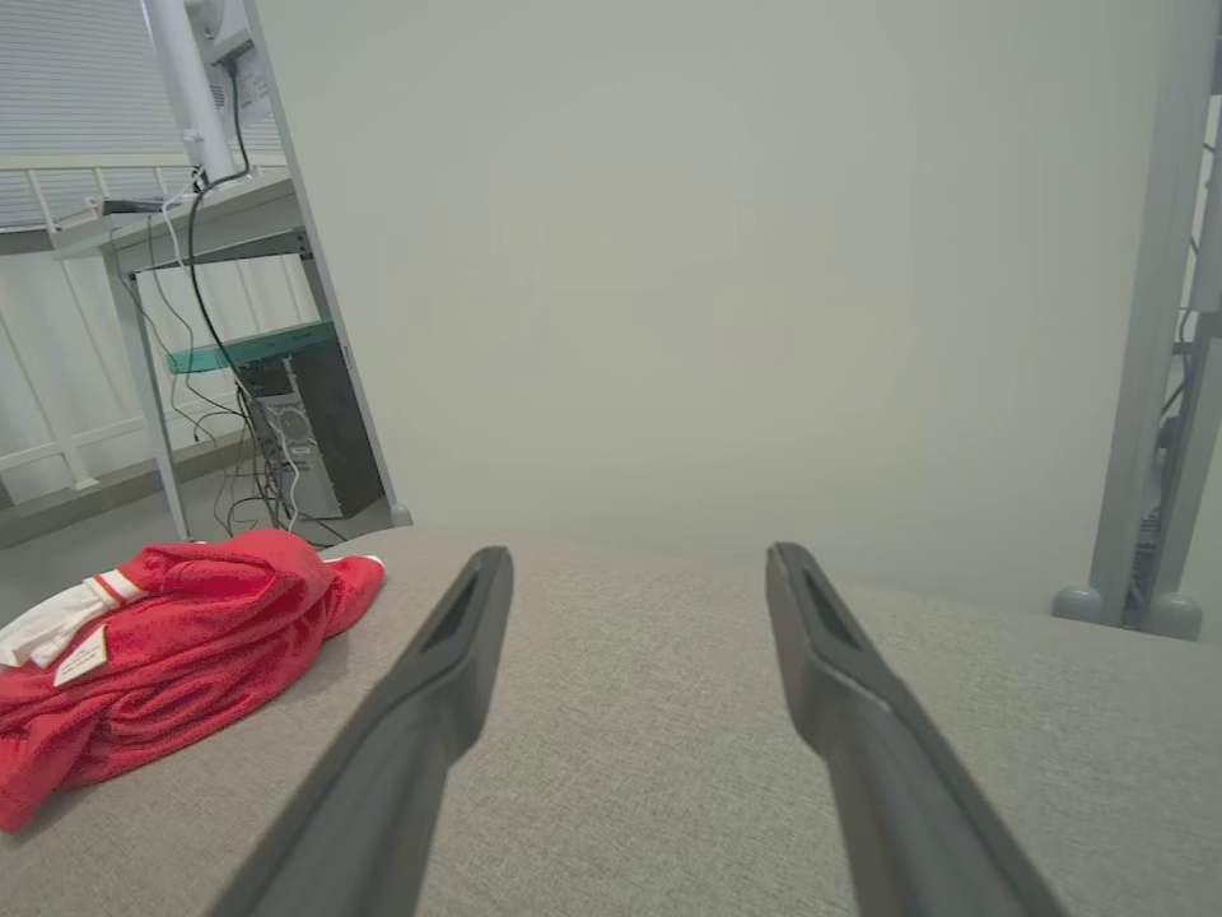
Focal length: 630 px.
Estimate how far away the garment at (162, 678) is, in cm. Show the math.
Real size ≈ 10.2 cm
Edges: (106, 572), (196, 742)
Size in the image = sqrt((196 - 106)^2 + (742 - 572)^2) = 192 px
Distance = focal length * real size / size in the image = 630 * 10.2 / 192 = 33.5 cm
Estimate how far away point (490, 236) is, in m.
0.748
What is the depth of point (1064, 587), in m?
0.571
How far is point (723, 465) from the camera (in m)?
0.702
